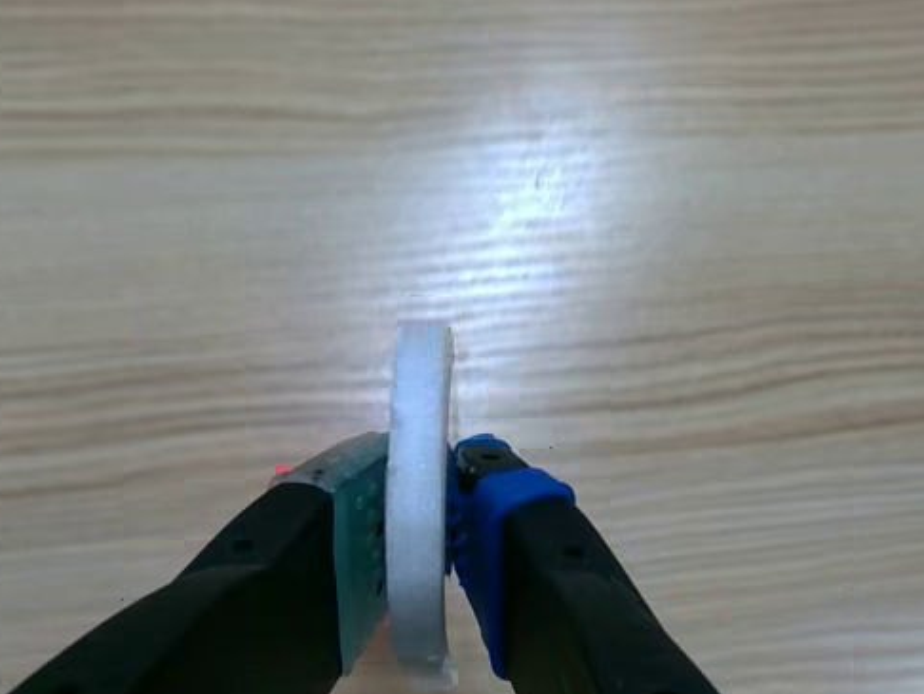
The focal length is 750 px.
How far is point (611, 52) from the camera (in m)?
0.226
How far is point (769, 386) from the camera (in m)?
0.206
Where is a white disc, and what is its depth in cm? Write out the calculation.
Location: (419, 449)
Opposite edges: (419, 324), (419, 672)
Apparent span = 672 - 324 = 348 px
True span ≈ 5.1 cm
Depth = focal length * true span / apparent span = 750 * 5.1 / 348 = 11.0 cm
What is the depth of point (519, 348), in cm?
20.1
